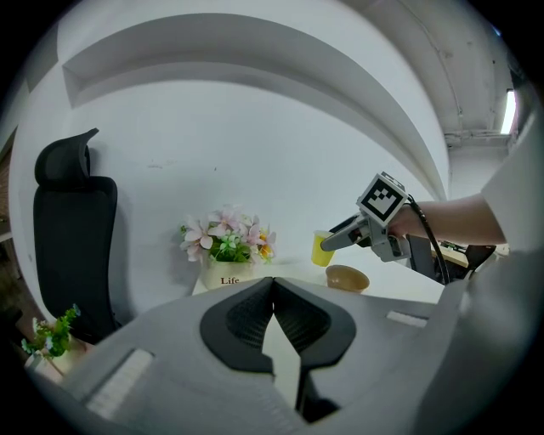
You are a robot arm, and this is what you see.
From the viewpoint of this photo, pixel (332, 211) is 46 cm away.
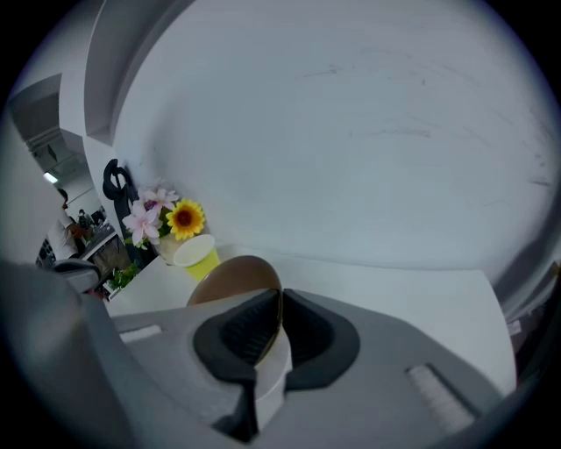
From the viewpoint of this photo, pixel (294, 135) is 14 cm away.
